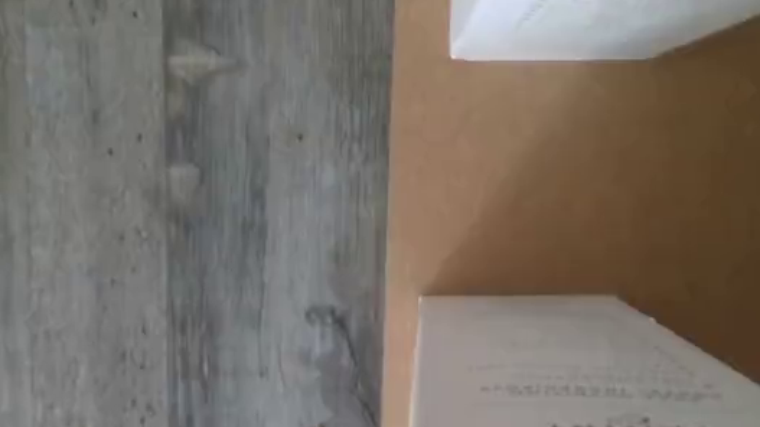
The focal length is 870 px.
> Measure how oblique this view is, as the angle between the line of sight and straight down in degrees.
4
